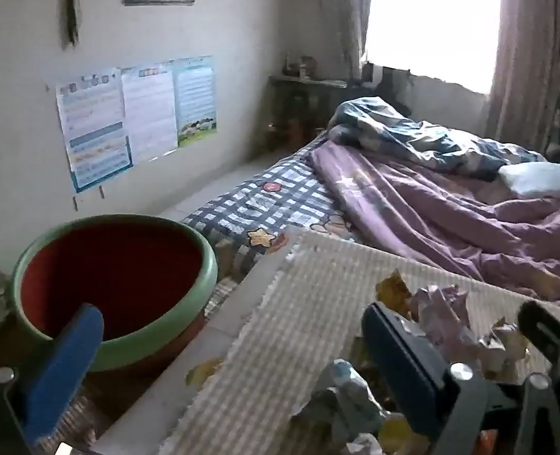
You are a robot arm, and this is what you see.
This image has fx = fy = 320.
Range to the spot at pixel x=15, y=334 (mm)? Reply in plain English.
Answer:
The distance from the camera to the spot at pixel x=15, y=334 is 621 mm.
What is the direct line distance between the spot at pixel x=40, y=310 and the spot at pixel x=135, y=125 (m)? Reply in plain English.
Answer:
Straight-line distance, the spot at pixel x=40, y=310 to the spot at pixel x=135, y=125: 1.53 m.
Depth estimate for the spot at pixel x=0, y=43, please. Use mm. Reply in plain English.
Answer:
Relative to the camera, the spot at pixel x=0, y=43 sits at a depth of 735 mm.
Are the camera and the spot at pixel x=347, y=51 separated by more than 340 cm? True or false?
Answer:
false
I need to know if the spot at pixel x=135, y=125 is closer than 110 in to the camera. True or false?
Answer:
true
